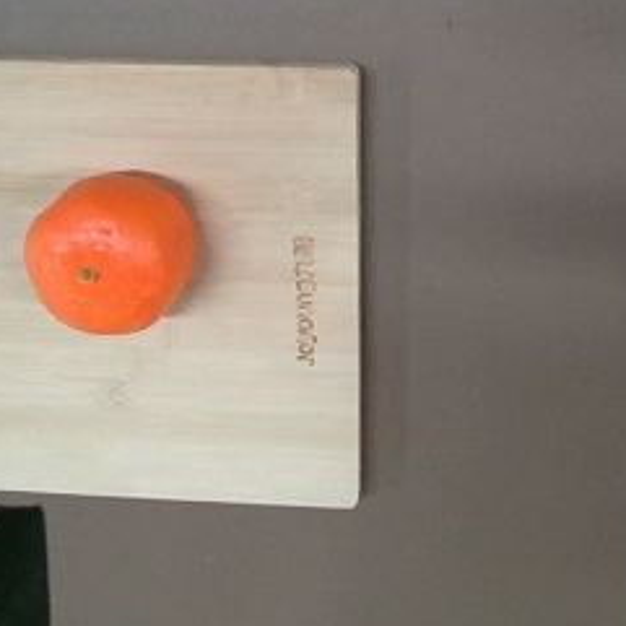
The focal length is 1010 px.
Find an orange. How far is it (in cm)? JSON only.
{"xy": [110, 253], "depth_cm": 44.6}
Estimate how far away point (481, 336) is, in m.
0.522
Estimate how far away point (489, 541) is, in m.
0.557
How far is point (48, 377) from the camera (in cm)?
52.9
